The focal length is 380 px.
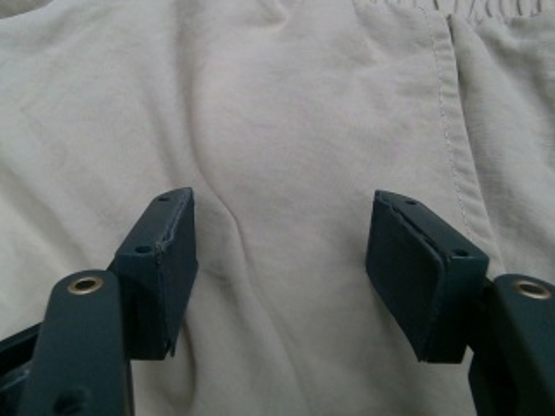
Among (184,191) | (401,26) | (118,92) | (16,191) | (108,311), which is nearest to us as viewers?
(108,311)

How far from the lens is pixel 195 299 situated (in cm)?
11.3

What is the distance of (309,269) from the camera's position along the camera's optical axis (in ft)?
0.389

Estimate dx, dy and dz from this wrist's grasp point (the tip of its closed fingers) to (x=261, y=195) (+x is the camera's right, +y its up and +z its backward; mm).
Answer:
(-7, 11, -18)

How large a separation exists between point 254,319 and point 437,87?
120 millimetres

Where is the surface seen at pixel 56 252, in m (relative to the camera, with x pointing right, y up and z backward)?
(-0.073, -0.015, -0.119)

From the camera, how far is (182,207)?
0.090 m

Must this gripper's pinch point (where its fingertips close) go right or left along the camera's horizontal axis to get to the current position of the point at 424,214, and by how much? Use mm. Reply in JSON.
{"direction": "right", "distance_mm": 33}

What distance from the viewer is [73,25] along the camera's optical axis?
0.551 ft

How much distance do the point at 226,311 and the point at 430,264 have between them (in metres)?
0.060

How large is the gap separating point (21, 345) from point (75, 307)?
0.049 ft

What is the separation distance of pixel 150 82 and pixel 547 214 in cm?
15.3

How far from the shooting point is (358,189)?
0.133m

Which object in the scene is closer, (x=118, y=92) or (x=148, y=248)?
(x=148, y=248)

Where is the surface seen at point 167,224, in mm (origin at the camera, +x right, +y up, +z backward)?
(-24, -4, -81)

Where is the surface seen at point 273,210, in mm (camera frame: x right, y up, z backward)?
(-2, -1, -129)

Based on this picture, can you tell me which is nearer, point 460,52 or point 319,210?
point 319,210

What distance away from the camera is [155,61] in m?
0.158

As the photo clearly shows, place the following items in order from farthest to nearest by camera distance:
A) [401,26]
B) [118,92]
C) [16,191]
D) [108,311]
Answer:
1. [401,26]
2. [118,92]
3. [16,191]
4. [108,311]

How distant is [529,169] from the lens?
0.455 ft

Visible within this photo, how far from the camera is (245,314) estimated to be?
109 mm

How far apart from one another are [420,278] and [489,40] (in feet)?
0.474

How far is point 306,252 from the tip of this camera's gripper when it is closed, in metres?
0.015

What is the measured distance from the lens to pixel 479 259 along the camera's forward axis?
0.235 ft

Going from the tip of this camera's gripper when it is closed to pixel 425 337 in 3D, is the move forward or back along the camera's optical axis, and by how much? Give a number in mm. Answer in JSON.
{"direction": "back", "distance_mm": 35}

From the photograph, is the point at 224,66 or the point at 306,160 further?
the point at 224,66

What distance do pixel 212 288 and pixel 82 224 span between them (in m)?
0.051
